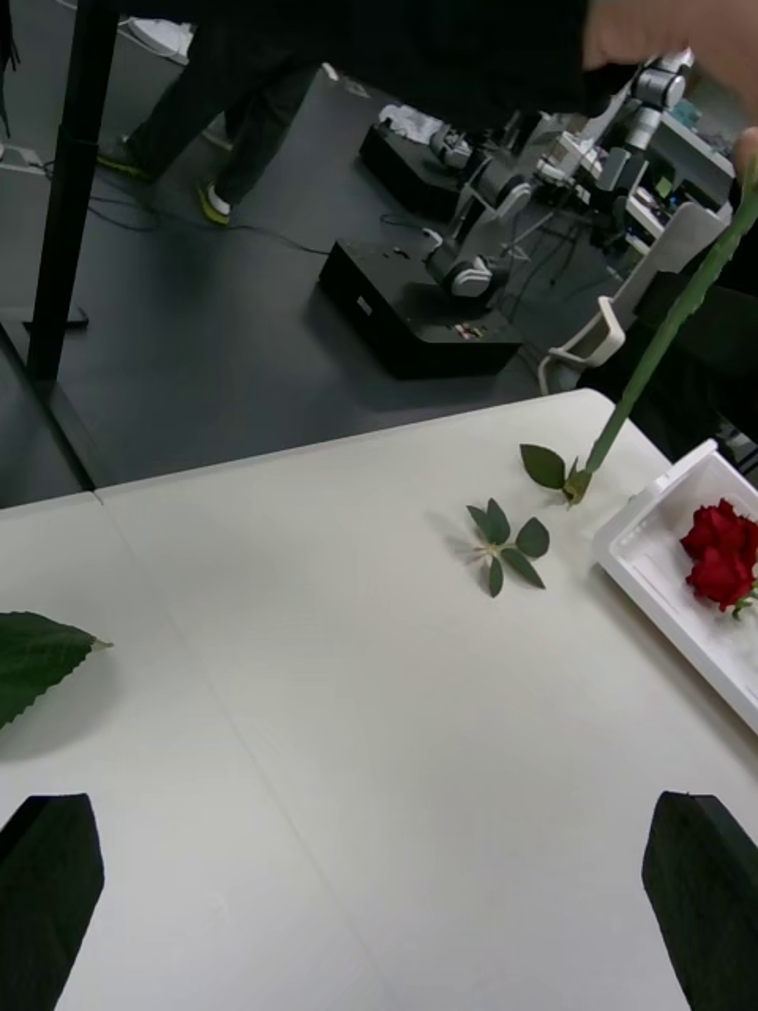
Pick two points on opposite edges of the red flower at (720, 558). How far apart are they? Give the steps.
True size ≈ 13.8 cm
Edge pixels: (720, 501), (720, 608)
Apparent size = 608 - 501 = 107 px
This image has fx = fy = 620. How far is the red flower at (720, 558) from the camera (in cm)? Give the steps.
Distance from the camera = focal length × true size / apparent size = 620 × 13.8 / 107 = 80.0 cm
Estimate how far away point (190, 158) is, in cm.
256.1
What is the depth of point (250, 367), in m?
1.876
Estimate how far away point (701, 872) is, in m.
0.085
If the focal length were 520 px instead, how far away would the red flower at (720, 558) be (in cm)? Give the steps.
Distance from the camera = focal length × true size / apparent size = 520 × 13.8 / 107 = 67.1 cm
